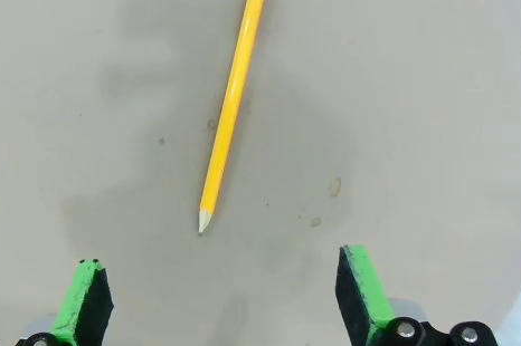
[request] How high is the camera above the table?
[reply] It's 197 mm up.
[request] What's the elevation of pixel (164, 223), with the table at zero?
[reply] Its height is 0 mm.
